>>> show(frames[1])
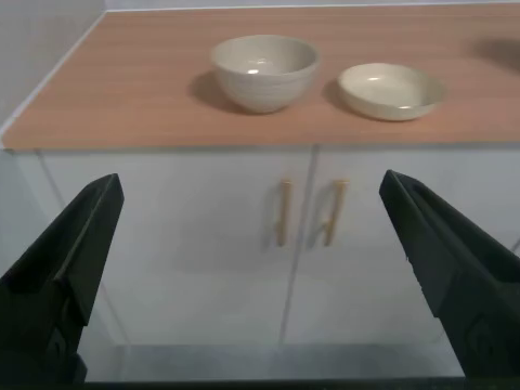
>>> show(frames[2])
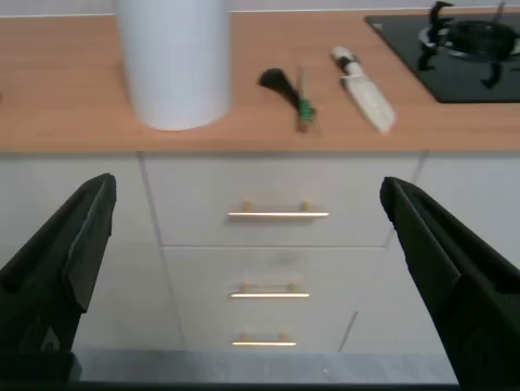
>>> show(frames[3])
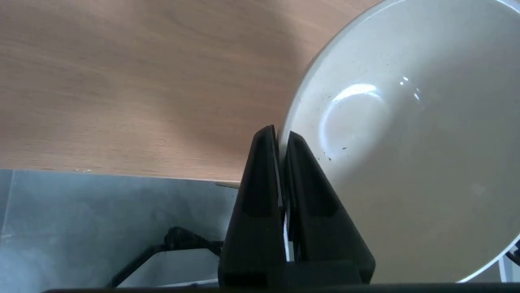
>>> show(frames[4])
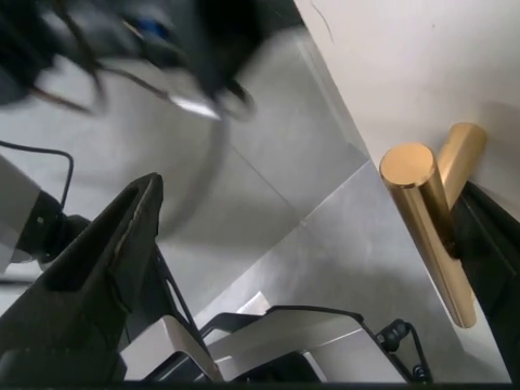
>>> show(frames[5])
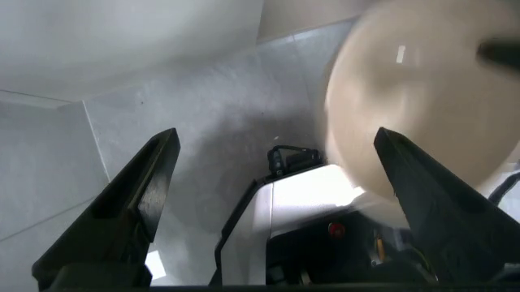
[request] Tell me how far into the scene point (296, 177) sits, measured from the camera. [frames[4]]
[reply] roughly 83.6 centimetres
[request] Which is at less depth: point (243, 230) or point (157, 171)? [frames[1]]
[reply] point (157, 171)
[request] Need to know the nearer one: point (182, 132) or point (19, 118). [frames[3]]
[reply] point (19, 118)
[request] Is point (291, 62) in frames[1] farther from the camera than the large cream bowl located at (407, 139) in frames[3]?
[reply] yes
